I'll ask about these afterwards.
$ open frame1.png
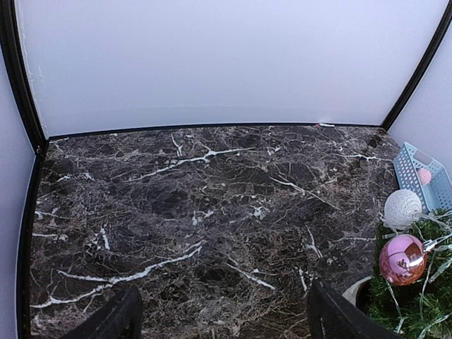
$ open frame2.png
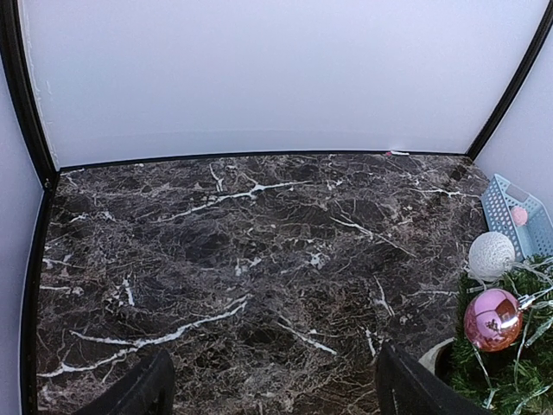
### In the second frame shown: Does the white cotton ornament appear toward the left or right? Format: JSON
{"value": "right"}

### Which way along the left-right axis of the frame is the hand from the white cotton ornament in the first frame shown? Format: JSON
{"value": "left"}

